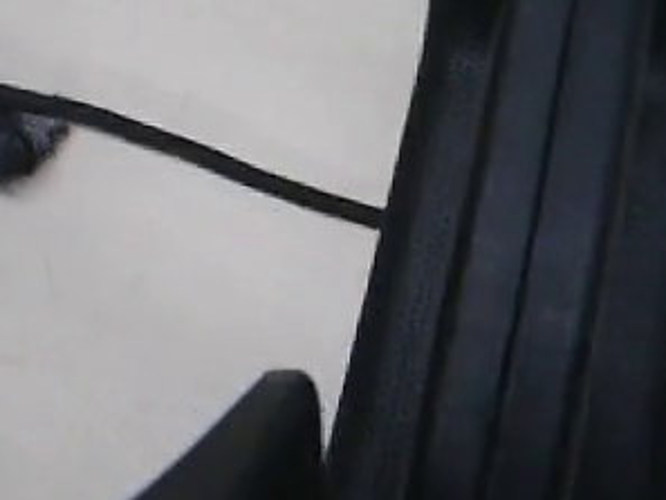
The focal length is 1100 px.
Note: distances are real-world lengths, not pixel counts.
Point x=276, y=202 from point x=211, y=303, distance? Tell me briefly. ~1.6 inches
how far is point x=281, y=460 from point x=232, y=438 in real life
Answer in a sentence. It's about 0.2 inches.
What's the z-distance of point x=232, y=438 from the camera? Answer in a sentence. Point x=232, y=438 sits about 3.9 inches away.
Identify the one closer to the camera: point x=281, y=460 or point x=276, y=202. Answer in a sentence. Point x=281, y=460 is the nearer one.
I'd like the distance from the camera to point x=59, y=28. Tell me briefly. Roughly 17.0 inches from the viewpoint.
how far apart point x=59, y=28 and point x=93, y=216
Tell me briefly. Best guess: 3.1 inches.
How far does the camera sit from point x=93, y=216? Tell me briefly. Looks like 16.1 inches.
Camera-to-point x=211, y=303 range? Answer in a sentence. I'd estimate 15.3 inches.
